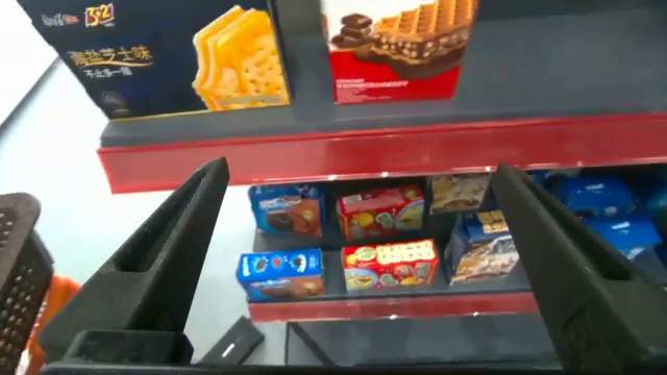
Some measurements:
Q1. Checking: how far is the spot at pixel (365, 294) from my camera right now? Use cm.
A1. ~57.8cm

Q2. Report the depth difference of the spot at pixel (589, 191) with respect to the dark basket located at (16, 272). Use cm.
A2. ~23.7cm

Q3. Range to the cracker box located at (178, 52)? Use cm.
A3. ~24.4cm

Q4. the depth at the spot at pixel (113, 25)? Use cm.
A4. ~22.7cm

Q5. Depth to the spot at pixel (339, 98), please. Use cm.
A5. ~27.6cm

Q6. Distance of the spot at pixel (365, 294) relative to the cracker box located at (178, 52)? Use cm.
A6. ~46.3cm

